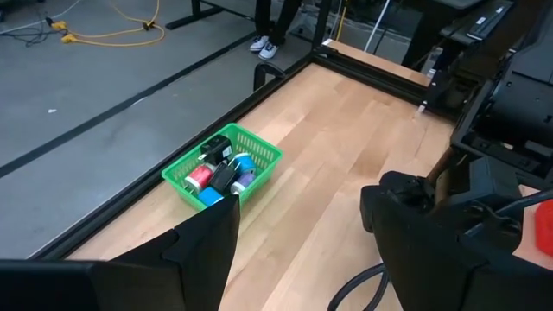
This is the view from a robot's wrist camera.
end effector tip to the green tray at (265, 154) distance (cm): 35.8
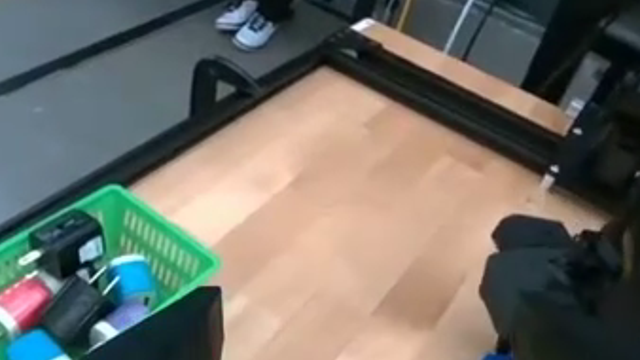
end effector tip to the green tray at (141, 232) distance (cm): 37.9
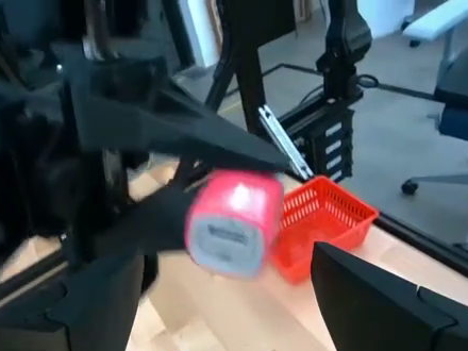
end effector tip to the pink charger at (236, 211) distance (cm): 1.6
